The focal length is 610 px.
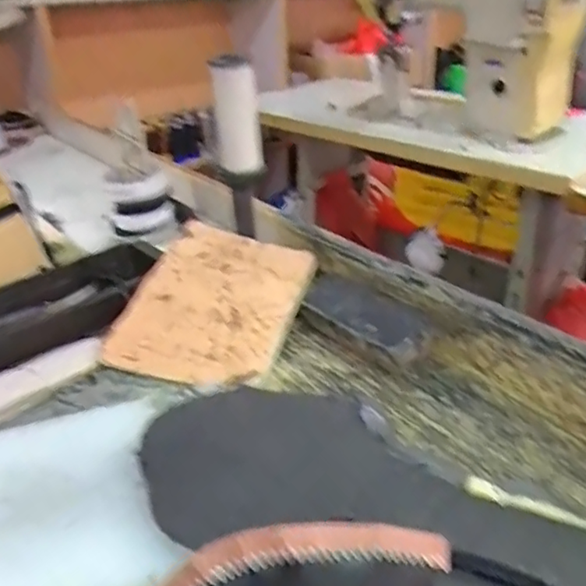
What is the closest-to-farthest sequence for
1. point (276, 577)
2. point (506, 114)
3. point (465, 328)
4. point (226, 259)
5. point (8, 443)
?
point (276, 577)
point (8, 443)
point (465, 328)
point (226, 259)
point (506, 114)

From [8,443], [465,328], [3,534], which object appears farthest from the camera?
[465,328]

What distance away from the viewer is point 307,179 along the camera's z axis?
7.051 ft

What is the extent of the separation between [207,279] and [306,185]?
1463mm

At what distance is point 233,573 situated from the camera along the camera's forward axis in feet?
1.034

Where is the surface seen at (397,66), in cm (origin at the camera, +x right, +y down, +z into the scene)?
(29.1, -62.8, 167.8)

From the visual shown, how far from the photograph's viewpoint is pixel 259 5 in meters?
2.229

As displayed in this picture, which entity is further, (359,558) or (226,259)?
(226,259)

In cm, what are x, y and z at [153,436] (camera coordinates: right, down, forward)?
(-11.6, 12.0, 50.4)

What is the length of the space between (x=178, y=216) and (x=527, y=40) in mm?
926

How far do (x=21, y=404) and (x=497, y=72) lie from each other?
4.306 ft

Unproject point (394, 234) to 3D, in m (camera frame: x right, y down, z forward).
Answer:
(0.385, -0.220, 2.292)

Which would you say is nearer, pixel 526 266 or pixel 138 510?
pixel 138 510

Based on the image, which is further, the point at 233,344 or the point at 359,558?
the point at 233,344

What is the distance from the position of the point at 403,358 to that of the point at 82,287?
440mm

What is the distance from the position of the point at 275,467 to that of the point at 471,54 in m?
1.292

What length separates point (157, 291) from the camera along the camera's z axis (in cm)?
73.1

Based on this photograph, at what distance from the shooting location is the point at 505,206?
2.029 m

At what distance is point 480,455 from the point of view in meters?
0.549

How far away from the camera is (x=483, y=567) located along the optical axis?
374 mm

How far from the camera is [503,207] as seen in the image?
6.650ft

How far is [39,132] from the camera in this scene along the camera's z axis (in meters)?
1.854

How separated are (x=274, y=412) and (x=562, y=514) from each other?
23.6cm
